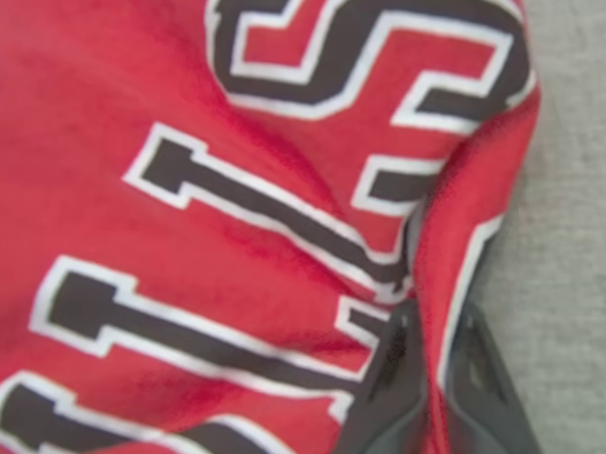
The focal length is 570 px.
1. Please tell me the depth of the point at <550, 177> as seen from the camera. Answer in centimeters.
10.7
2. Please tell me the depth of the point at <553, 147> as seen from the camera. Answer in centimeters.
11.2
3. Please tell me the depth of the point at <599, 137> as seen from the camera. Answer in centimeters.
11.0
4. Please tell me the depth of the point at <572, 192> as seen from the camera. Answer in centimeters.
10.3
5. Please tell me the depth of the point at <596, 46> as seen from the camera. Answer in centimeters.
12.8
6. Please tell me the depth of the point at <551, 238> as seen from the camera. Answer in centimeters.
9.9
